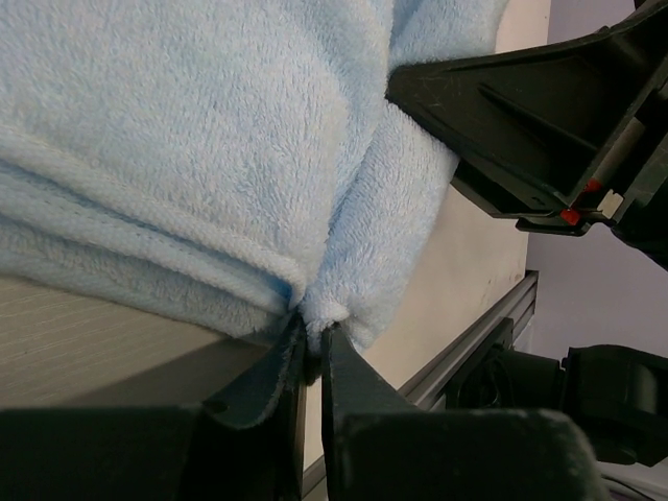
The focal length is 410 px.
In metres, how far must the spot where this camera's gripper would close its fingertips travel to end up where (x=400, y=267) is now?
0.036

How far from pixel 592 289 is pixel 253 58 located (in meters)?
0.651

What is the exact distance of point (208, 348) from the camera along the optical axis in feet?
0.402

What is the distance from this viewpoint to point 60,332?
88mm

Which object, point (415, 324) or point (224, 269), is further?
point (415, 324)

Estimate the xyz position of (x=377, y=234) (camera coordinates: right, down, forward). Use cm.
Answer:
(1.3, -0.7, 14.3)

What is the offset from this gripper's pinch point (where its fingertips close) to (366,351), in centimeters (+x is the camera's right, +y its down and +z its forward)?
(2.1, 2.5, 6.0)

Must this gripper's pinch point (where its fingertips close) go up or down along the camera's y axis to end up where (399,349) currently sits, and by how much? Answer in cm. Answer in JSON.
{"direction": "down", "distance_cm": 3.2}

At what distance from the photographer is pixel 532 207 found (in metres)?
0.164

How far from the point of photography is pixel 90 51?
0.077 metres

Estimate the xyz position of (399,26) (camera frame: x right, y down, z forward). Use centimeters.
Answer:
(2.3, -8.8, 15.6)

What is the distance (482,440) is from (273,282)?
92 mm

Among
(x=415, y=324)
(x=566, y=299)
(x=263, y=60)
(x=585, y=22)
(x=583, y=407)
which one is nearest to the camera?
(x=263, y=60)

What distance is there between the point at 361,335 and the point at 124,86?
4.22 inches

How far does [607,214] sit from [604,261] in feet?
1.735

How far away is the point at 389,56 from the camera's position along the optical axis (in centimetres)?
15.5

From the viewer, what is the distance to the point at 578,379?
33.2cm

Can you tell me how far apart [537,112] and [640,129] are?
0.039 metres

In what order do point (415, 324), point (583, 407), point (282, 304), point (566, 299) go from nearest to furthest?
point (282, 304) < point (415, 324) < point (583, 407) < point (566, 299)

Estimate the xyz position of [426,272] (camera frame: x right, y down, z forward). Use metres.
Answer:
(0.055, 0.012, 0.264)

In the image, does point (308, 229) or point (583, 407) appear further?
point (583, 407)

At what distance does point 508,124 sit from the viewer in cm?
15.3

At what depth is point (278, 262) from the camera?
113 mm

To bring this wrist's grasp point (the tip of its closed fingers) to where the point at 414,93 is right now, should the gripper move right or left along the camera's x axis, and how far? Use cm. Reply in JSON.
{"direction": "right", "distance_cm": 3.5}

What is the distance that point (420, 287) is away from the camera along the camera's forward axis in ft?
0.846

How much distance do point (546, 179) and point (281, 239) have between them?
0.340 ft

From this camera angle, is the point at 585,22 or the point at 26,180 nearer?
the point at 26,180
